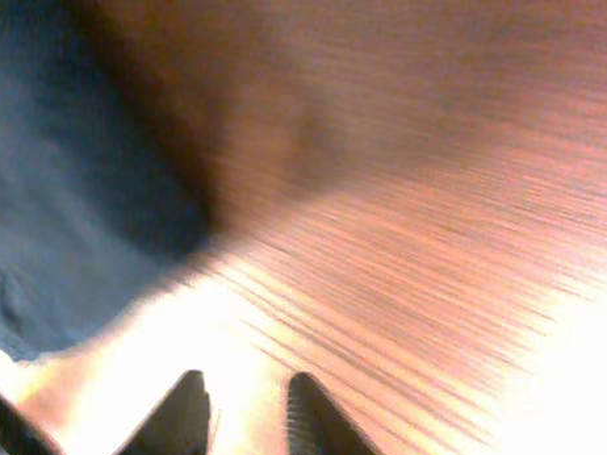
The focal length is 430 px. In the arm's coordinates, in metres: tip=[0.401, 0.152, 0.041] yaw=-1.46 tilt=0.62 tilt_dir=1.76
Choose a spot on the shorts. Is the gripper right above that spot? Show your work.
Shorts: at (13, 157)
Where the gripper would land: (342, 287)
Gap right in the image: about -0.112 m
Gap up in the image: about 0.030 m
Image right, in the arm's axes = (cos(yaw), sin(yaw)) = (cos(-1.46), sin(-1.46)) = (0.111, -0.994)
Image up, in the arm's axes = (-sin(yaw), cos(yaw)) = (0.994, 0.111)
Move = gap right * image right + gap up * image up = -0.112 * (0.111, -0.994) + 0.030 * (0.994, 0.111) = (0.017, 0.115) m
New position = tip + move = (0.401, 0.152) + (0.017, 0.115) = (0.418, 0.267) m
Length of the move = sqrt(0.017^2 + 0.115^2) = 0.116 m
Lined up (within 0.02 m)? 0.116 >= 0.02, so no
